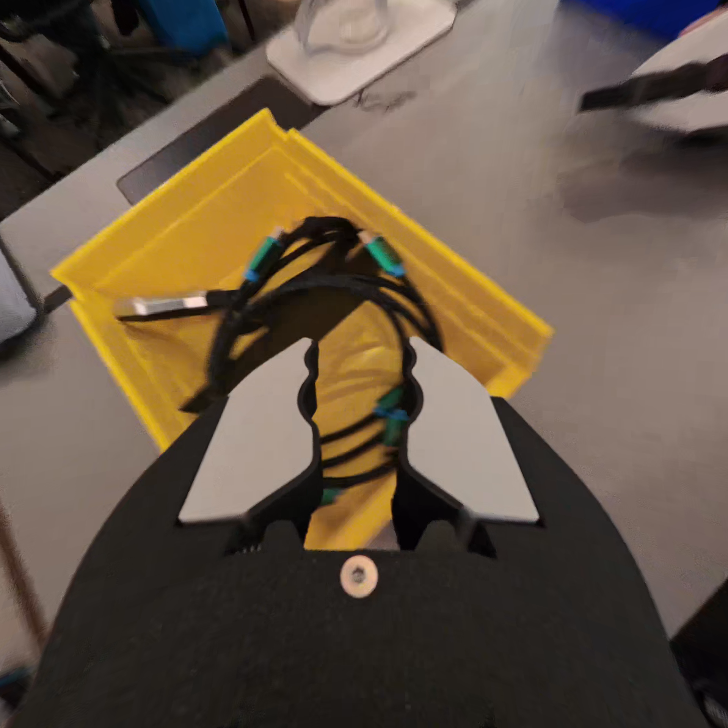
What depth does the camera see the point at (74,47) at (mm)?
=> 1363
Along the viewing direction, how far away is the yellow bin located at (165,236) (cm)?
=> 26.2
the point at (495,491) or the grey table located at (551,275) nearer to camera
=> point at (495,491)
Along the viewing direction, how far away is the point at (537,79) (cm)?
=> 35.6
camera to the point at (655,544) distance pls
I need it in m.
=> 0.224
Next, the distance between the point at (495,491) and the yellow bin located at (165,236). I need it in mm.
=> 311
